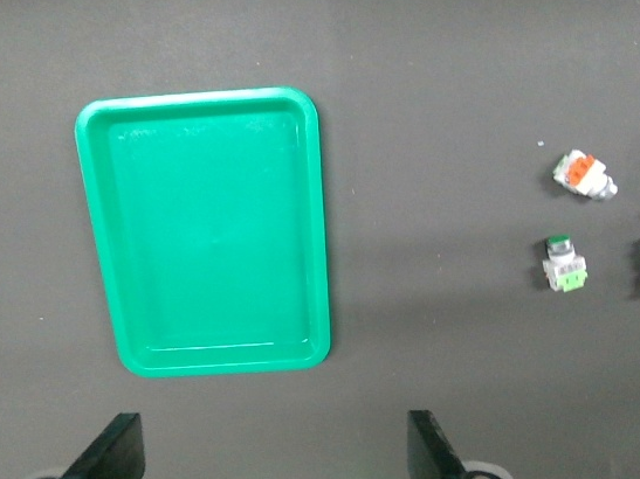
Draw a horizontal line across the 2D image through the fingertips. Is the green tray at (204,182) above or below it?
Above.

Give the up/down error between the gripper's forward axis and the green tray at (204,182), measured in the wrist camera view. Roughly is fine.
0.13 metres up.

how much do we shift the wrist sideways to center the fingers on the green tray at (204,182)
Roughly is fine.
0.11 metres left.

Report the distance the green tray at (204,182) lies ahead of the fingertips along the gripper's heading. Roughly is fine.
Roughly 0.38 metres.

